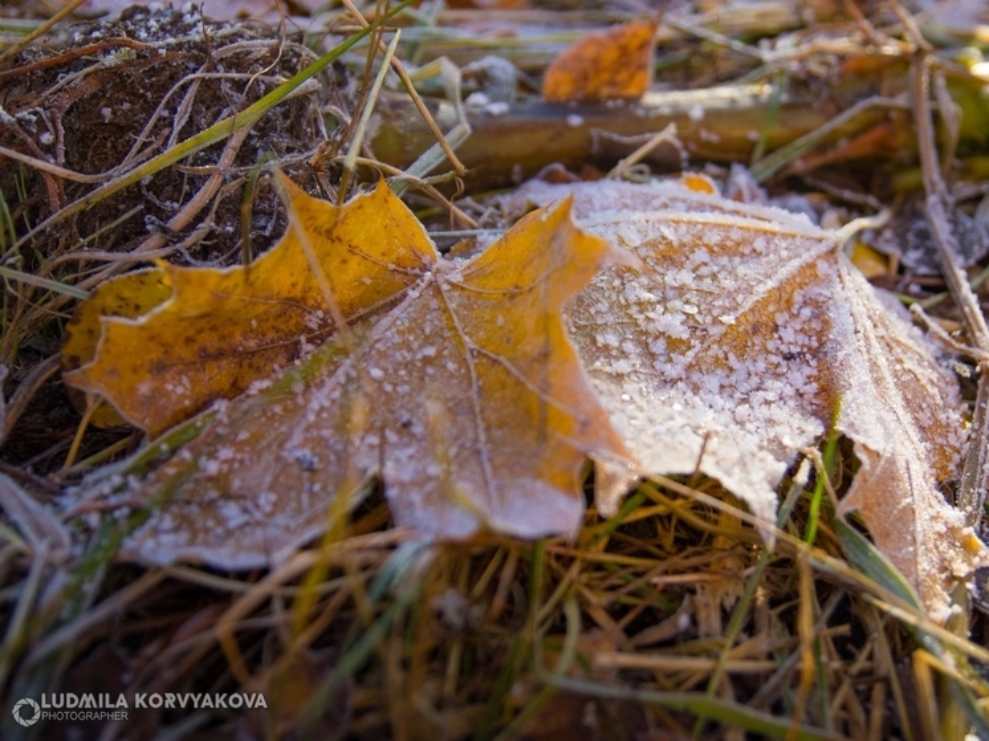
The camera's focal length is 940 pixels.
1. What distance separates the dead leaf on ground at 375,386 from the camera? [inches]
Roughly 6.9 inches.
